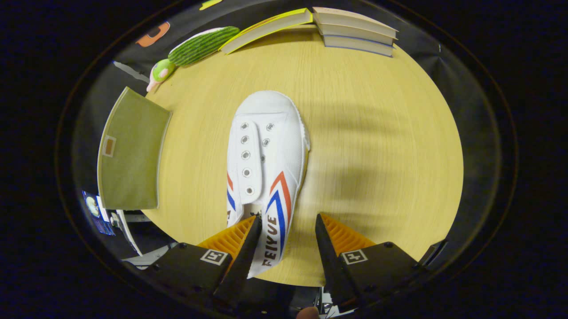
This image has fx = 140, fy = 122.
Question: How far away does the round wooden table near (376, 155) sit from the point where this was shot? No need to be exact.
Answer: 15 cm

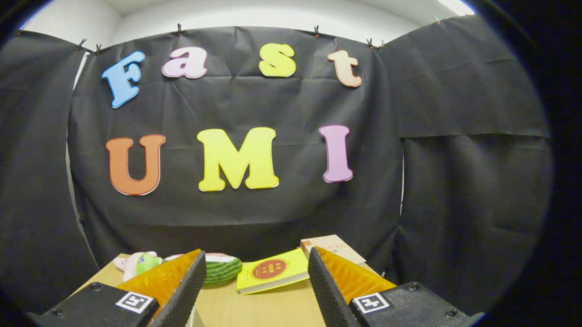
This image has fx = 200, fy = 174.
Question: How far away does the cardboard box near (333, 245) sit from the point where this was shot? No need to be exact.
Answer: 71 cm

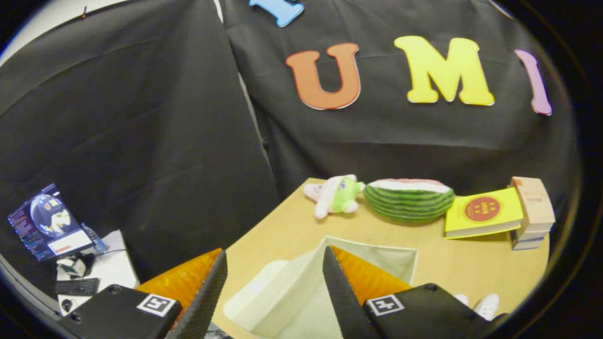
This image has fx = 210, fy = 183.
Question: How far away does the watermelon cushion near (409, 199) sit from the point where this was shot? No need to be exact.
Answer: 53 cm

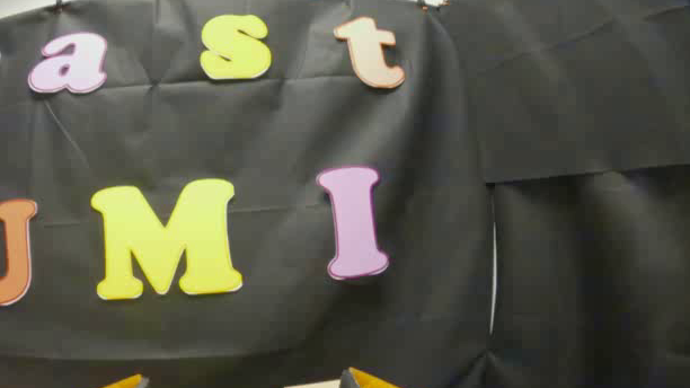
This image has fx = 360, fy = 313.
Question: How far away does the point at (302, 128) sit from the point where this was shot? No need to be exact.
Answer: 89 cm

